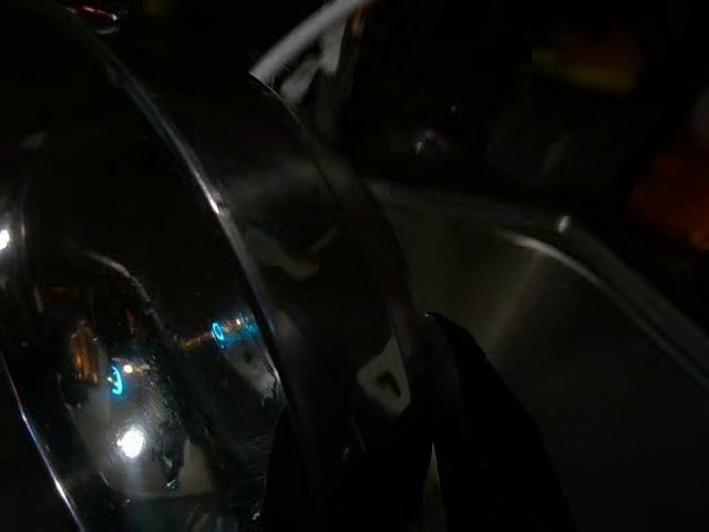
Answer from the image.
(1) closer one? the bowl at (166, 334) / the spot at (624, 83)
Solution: the bowl at (166, 334)
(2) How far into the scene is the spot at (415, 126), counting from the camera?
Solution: 47.7 cm
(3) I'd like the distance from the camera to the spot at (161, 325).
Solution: 16.2 cm
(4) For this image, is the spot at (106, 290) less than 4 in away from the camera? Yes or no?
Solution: no
